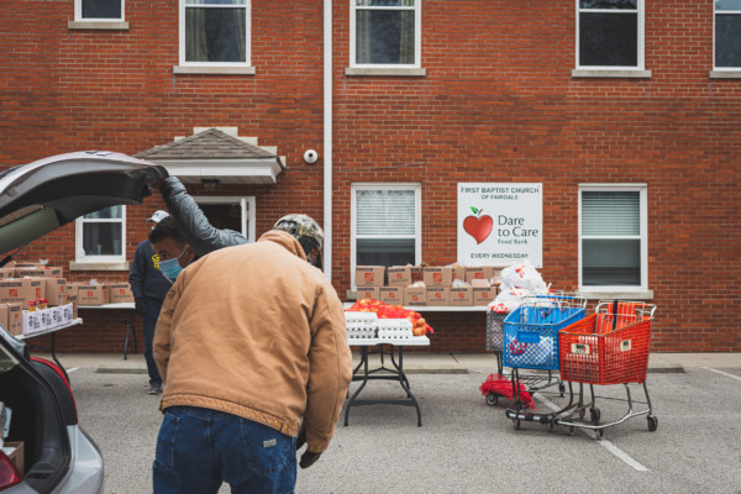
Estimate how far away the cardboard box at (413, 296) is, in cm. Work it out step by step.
Endpoints: (403, 294), (426, 294)
Real size ≈ 37.8 cm
Apparent size = 426 - 403 = 23 px
Focal length ≈ 660 px
Depth = focal length · real size / apparent size = 660 · 37.8 / 23 = 1084.7 cm
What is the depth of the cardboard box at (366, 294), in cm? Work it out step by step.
Endpoints: (355, 293), (379, 293)
Real size ≈ 38.8 cm
Apparent size = 379 - 355 = 24 px
Depth = focal length · real size / apparent size = 660 · 38.8 / 24 = 1067.0 cm
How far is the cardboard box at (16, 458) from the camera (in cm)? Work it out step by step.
Endpoints: (20, 441), (21, 475)
Real size ≈ 15.3 cm
Apparent size = √((21 - 20)² + (475 - 441)²) = 34 px
Depth = focal length · real size / apparent size = 660 · 15.3 / 34 = 297.0 cm
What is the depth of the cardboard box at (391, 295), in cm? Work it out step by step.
Endpoints: (379, 295), (403, 295)
Real size ≈ 38.7 cm
Apparent size = 403 - 379 = 24 px
Depth = focal length · real size / apparent size = 660 · 38.7 / 24 = 1064.3 cm
